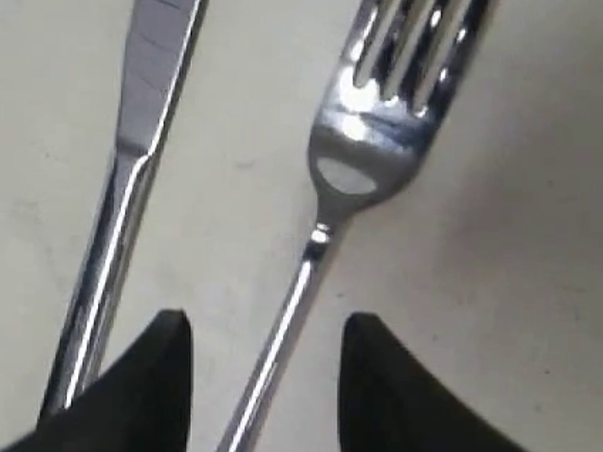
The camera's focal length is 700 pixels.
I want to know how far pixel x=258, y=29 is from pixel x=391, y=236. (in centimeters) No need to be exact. around 5 centimeters
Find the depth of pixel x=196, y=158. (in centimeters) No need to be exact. around 16 centimeters
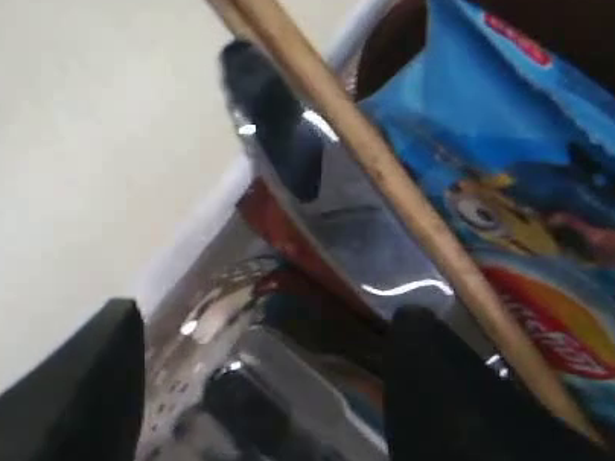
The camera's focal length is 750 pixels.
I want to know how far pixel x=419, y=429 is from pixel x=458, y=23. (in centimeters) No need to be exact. around 7 centimeters
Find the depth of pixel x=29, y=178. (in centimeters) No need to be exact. around 22 centimeters
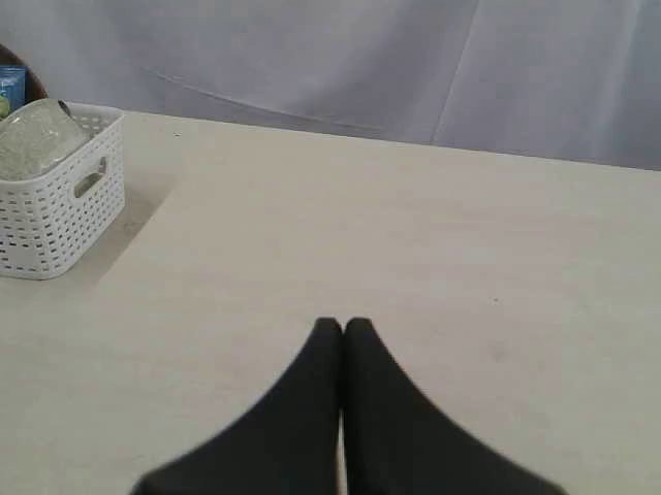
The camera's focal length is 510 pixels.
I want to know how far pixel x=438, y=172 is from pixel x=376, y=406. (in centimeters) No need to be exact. around 55 centimeters
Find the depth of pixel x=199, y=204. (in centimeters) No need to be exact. around 51 centimeters
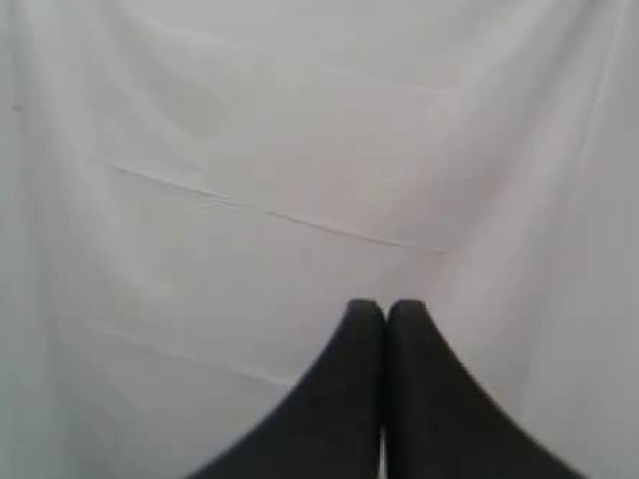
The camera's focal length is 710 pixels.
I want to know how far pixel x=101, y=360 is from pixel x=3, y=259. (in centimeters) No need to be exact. around 20 centimeters
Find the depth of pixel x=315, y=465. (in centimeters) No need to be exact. around 7 centimeters
